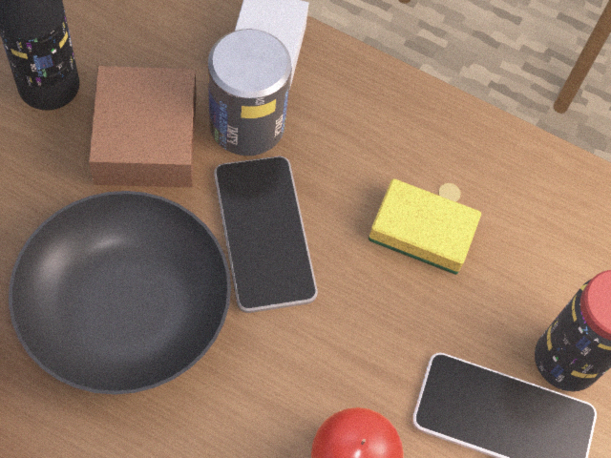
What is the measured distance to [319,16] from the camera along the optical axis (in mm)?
2047

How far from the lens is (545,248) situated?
0.98 metres

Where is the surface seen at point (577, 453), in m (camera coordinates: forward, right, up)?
(0.892, 0.233, -0.193)

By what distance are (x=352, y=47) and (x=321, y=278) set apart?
261 mm

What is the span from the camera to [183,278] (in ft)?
3.07

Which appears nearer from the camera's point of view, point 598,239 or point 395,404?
point 395,404

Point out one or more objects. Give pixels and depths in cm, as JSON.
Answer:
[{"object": "coin", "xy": [450, 192], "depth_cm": 100.1}, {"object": "phone", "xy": [500, 412], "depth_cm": 90.3}]

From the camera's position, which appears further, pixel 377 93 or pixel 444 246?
pixel 377 93

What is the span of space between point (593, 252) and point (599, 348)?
0.18 m

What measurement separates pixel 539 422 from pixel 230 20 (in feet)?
1.65

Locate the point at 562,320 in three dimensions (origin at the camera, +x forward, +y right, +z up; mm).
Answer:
(855, 211, -75)

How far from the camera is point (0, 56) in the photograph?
103.3 cm

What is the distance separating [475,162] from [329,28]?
20.9cm

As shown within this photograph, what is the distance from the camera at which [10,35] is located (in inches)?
35.72

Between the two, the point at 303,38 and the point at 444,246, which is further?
the point at 303,38

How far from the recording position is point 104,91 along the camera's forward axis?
3.185 ft

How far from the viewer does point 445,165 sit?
40.01 inches

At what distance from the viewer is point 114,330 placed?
2.998ft
